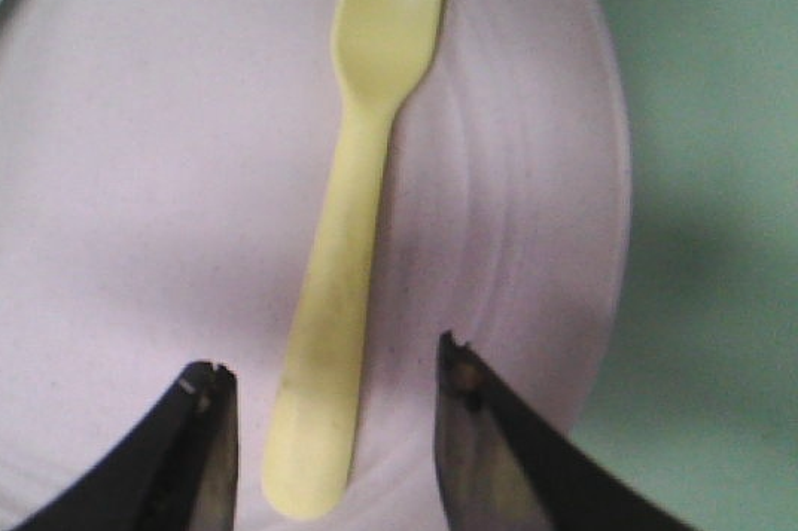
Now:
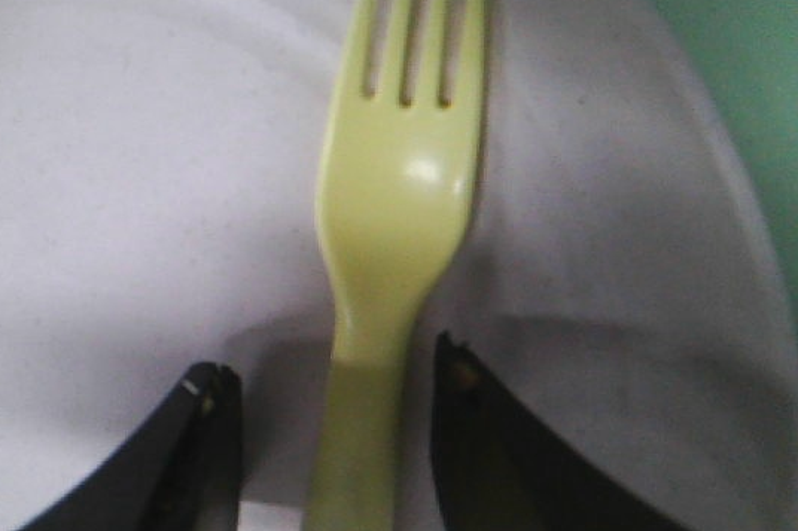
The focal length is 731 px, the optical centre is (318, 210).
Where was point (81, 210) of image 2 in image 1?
[166, 41]
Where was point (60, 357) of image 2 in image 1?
[143, 146]
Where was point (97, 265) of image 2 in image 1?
[175, 81]
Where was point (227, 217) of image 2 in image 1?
[268, 51]
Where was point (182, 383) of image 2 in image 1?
on the gripper
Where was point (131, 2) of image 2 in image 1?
out of view
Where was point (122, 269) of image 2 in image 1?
[193, 85]
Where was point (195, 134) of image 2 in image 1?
out of view
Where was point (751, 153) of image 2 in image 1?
[618, 25]
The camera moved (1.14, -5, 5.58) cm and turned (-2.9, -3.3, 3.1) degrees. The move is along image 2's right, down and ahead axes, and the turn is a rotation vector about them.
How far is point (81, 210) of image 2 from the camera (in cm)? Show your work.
Same point in image 1: (166, 41)
Lens distortion: small
Without the rotation = (166, 41) rotated by (2.9, 3.3, -3.1) degrees = (198, 11)
Parallax in y = 11 - 210 = -199 px
Pixels from centre = 11 - 210 = -199 px
Depth = (focal length * move down - pixels from centre * move ahead) / parallax = (731 * (-5) - (-199) * 5.58) / (-199) = (-3655 - (-1110.42)) / (-199) = -2544.58 / (-199) = 12.8 cm
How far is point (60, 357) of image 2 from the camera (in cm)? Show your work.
Same point in image 1: (143, 146)
Lens distortion: small
Without the rotation = (143, 146) rotated by (2.9, 3.3, -3.1) degrees = (182, 118)
Parallax in y = 118 - 357 = -239 px
Pixels from centre = 118 - 210 = -92 px
Depth = (focal length * move down - pixels from centre * move ahead) / parallax = (731 * (-5) - (-92) * 5.58) / (-239) = (-3655 - (-513.36)) / (-239) = -3141.64 / (-239) = 13.1 cm
